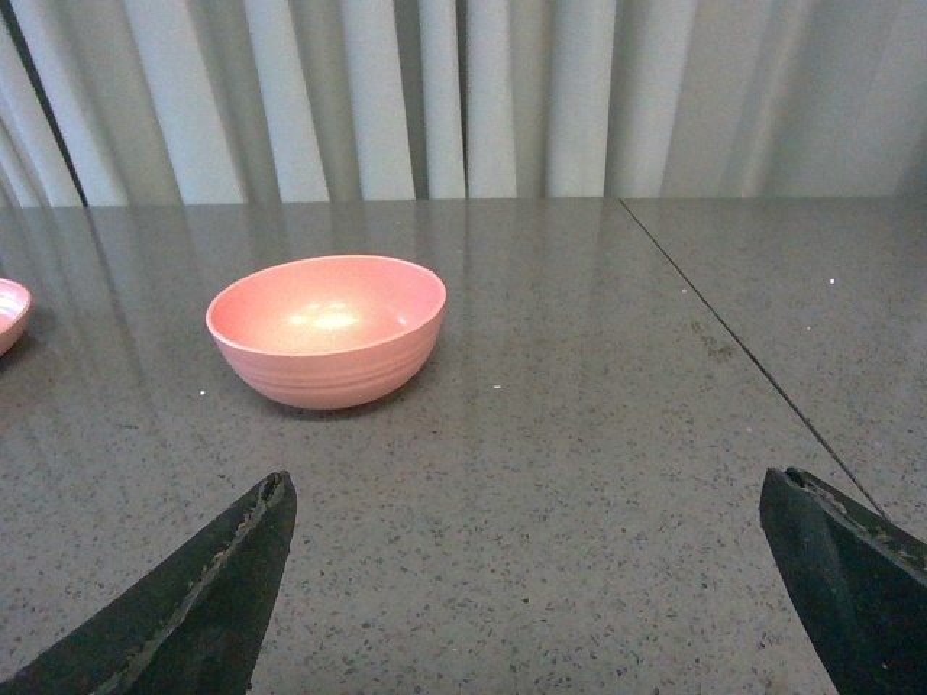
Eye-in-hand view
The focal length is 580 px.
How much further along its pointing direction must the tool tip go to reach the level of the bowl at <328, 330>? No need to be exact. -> 27 cm
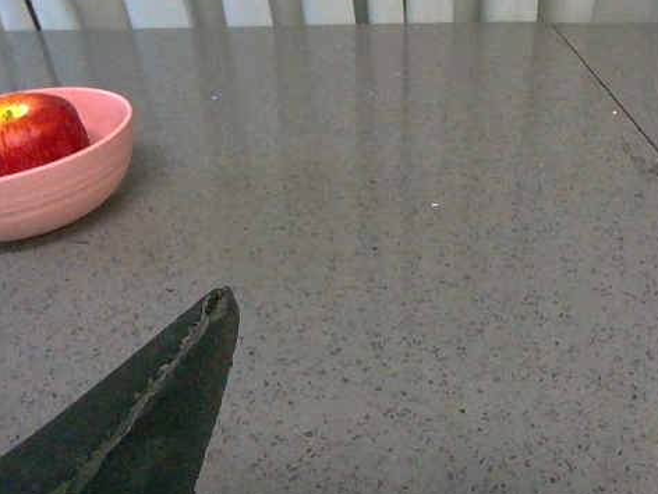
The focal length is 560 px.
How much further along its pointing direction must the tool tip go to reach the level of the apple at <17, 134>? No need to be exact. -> 20 cm
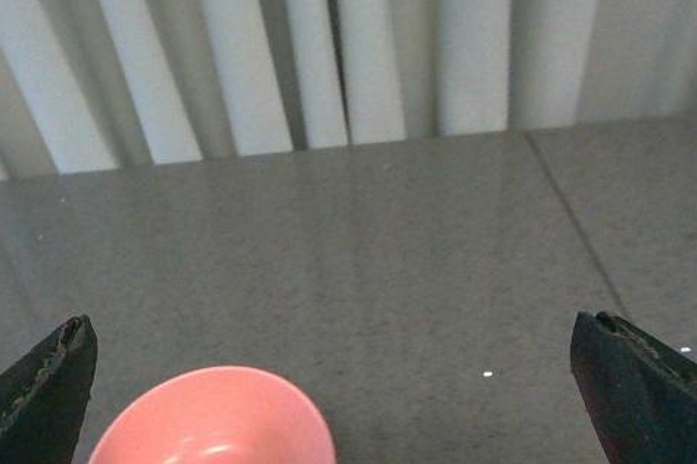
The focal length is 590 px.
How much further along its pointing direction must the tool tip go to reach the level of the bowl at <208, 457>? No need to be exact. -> 16 cm
